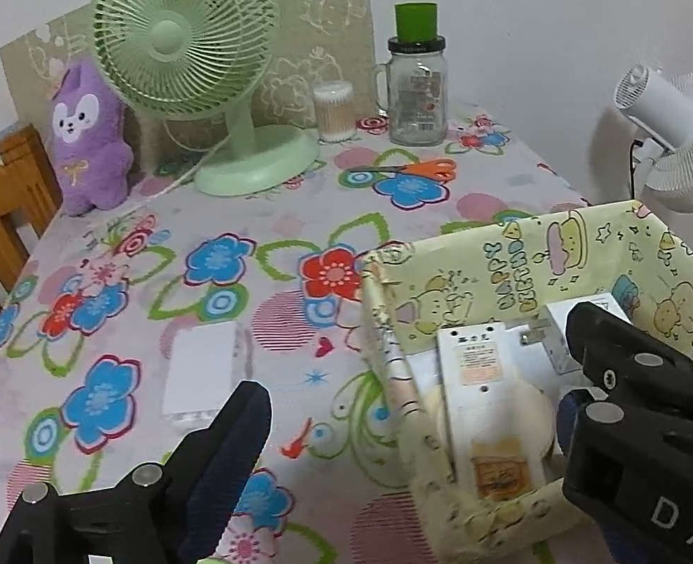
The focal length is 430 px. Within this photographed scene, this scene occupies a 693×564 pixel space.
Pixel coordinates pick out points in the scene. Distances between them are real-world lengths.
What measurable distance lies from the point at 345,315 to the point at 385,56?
0.451 meters

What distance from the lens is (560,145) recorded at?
738 millimetres

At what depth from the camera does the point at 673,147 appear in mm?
561

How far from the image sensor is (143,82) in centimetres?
37.9

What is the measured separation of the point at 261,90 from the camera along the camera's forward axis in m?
0.599

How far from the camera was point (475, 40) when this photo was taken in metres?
0.589

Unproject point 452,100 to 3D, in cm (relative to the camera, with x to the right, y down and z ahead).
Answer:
(16.8, -30.0, 65.5)

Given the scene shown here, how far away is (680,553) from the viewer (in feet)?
0.144

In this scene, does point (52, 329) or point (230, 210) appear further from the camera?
point (230, 210)

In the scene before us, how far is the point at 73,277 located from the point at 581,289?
0.518 meters

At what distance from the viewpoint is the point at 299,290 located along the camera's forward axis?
1.202 feet

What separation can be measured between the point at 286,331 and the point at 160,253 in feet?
0.664

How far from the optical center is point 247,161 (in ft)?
1.726

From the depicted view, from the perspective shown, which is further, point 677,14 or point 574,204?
point 677,14

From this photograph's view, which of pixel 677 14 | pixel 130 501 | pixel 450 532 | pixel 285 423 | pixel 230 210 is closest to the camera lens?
pixel 130 501

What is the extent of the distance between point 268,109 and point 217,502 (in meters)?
0.626

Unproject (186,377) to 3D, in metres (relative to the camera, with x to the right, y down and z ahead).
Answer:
(-0.110, 0.064, 0.277)
